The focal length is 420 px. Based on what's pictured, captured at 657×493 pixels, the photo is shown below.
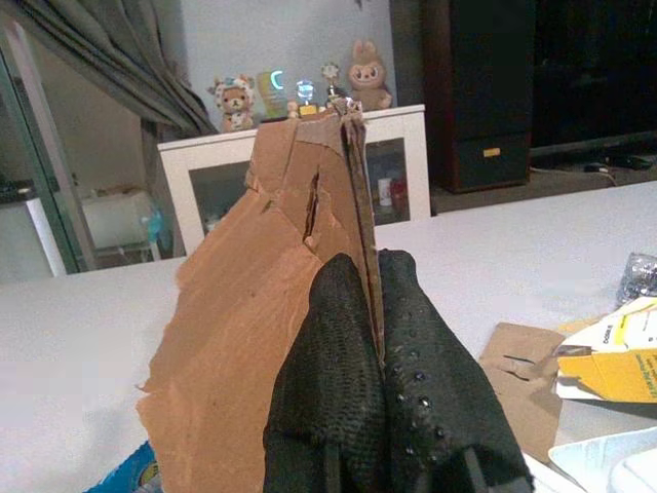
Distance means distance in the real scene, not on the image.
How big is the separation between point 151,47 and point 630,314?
135.8 centimetres

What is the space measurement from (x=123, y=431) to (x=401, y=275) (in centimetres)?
31.1

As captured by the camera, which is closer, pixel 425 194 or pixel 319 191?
pixel 319 191

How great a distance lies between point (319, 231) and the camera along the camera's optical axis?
15.3 centimetres

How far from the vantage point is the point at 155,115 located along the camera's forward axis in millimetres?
1322

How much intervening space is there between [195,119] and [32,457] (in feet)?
3.956

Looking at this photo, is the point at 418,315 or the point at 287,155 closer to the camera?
the point at 418,315

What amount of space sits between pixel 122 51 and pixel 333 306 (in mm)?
1465

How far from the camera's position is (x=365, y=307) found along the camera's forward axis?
2.83 inches

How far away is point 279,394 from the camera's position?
65 mm

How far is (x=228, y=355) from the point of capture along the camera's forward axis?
0.151 meters

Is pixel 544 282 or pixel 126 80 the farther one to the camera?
pixel 126 80

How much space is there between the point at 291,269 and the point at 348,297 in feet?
0.294

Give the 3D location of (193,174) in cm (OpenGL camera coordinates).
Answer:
(-36.2, 18.4, -109.0)

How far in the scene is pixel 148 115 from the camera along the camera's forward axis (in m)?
1.319

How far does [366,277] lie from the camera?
0.073m

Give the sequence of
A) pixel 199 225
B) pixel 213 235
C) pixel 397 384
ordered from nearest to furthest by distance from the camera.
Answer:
pixel 397 384
pixel 213 235
pixel 199 225

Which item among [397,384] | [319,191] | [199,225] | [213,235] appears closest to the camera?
[397,384]

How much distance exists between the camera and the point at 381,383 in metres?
0.061

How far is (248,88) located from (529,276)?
106.8 cm

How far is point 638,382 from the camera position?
23.5 centimetres

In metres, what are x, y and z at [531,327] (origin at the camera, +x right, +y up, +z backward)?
(0.165, -0.069, -0.347)

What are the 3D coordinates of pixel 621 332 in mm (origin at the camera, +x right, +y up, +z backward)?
(171, -52, -247)
